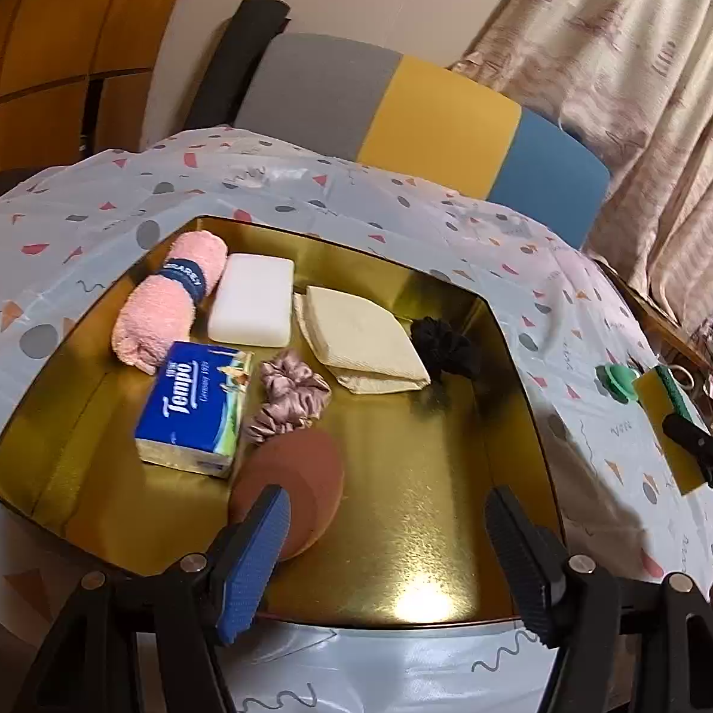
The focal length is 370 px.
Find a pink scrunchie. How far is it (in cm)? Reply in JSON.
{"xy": [287, 398], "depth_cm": 18.9}
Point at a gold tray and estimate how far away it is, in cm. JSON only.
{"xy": [443, 464], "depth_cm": 24.1}
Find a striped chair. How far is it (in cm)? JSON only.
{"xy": [425, 118], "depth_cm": 78.5}
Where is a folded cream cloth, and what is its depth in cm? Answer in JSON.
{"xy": [362, 342], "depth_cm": 25.1}
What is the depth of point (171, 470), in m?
0.167
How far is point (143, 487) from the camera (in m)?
0.154
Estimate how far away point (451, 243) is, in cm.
62.5
